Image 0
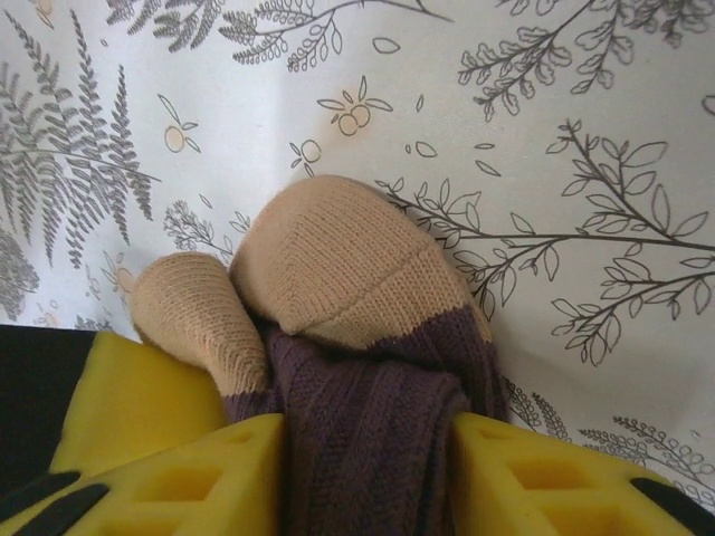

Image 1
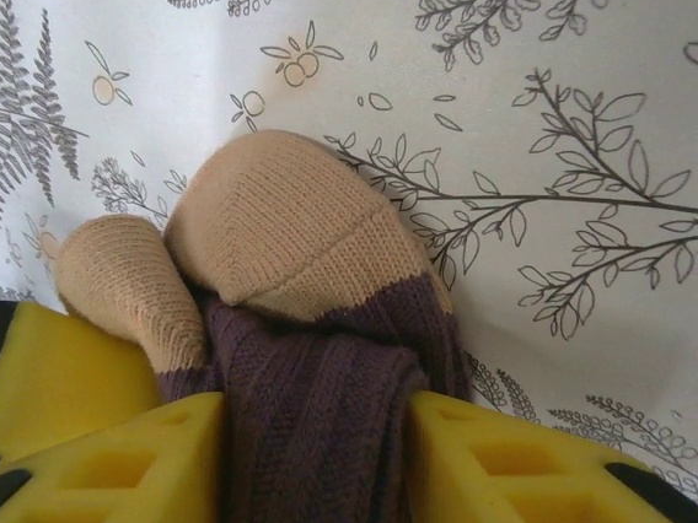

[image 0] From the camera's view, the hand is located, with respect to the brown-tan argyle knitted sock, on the right.
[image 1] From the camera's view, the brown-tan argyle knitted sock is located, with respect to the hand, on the left.
